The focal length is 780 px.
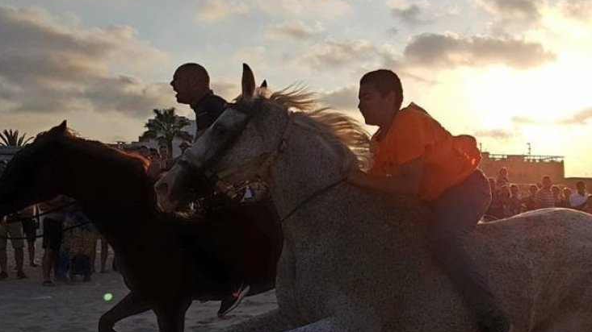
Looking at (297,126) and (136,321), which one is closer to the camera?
(297,126)

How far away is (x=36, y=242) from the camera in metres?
19.5

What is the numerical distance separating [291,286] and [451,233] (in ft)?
3.09

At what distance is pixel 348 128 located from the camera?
181 inches

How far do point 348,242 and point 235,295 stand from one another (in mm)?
2143

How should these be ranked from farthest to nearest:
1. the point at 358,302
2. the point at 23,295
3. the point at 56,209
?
the point at 23,295, the point at 56,209, the point at 358,302

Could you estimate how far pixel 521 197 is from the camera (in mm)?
18435

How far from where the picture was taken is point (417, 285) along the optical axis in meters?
4.34

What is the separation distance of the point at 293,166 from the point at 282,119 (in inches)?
10.8

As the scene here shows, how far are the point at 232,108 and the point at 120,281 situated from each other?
1130 centimetres

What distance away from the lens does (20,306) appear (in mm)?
11651

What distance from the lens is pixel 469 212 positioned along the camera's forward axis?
4.44m

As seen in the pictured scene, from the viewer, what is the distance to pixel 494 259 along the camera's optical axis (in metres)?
4.47

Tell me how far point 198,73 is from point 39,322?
5415 millimetres

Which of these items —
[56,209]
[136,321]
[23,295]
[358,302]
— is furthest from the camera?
[23,295]

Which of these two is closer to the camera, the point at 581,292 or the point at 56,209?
the point at 581,292

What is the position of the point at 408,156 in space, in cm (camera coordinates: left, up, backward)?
(-63, 5, -433)

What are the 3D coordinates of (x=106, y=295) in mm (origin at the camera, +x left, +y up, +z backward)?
(3019, -2063, -12799)

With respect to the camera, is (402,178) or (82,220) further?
(82,220)

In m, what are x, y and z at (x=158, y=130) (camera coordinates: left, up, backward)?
(13.19, 3.42, -75.93)

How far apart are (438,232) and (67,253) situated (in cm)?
1176

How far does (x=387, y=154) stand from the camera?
4.46m

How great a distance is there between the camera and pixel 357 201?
4.41m
